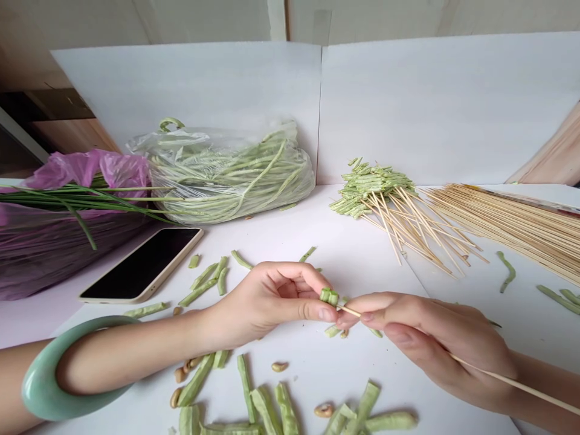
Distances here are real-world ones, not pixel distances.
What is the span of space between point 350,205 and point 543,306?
0.942 ft

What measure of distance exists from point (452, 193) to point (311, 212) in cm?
34.5

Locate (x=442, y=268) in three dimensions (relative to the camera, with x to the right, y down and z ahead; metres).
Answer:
(0.207, 0.092, 0.245)

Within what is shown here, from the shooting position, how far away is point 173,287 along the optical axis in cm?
25.2

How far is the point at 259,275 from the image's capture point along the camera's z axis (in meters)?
0.17

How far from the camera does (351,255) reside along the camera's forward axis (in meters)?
0.28

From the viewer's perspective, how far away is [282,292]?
0.611ft

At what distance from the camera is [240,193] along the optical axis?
337 mm

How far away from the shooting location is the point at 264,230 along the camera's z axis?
0.35 m

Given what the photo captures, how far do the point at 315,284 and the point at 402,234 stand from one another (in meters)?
0.22

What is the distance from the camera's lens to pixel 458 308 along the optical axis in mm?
113

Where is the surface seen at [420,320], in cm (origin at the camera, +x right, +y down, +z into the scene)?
(7.2, 7.5, 10.1)

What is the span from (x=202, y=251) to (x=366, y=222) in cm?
28.9

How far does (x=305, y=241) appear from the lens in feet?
1.01

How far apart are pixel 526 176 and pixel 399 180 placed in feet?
1.58

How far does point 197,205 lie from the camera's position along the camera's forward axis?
1.093 ft

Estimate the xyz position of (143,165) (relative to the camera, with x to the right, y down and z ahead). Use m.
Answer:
(-0.239, -0.115, 0.318)

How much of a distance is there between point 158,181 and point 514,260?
575 mm
